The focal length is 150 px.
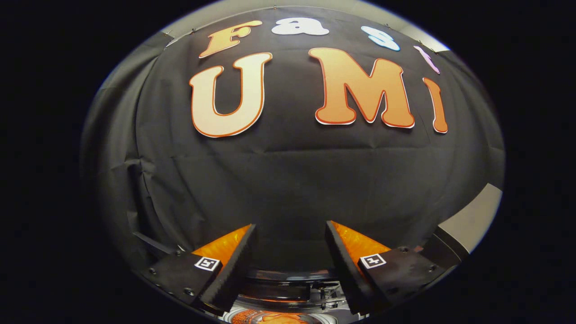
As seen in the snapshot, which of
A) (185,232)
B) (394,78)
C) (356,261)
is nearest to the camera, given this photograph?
(356,261)

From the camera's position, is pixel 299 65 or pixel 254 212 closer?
pixel 299 65

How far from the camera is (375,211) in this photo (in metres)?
0.46

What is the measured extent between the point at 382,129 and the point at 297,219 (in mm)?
453

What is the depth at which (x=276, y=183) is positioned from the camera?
465mm

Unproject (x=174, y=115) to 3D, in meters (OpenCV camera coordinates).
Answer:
(-0.487, -0.250, 0.425)

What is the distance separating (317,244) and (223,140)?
57.3 centimetres

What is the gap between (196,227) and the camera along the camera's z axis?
1.839 ft

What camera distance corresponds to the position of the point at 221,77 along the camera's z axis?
38.1 cm

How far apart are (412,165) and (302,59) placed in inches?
22.67

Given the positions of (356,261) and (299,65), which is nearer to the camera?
(356,261)

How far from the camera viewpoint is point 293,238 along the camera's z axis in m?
0.52

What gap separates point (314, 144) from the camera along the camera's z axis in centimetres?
42.3

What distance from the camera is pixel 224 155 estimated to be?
0.46 metres

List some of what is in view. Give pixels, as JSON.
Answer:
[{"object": "washing machine", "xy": [288, 288]}]

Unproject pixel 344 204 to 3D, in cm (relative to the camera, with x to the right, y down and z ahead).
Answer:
(17.4, 14.0, 46.3)

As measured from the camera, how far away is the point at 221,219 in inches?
20.90

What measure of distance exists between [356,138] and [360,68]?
291mm
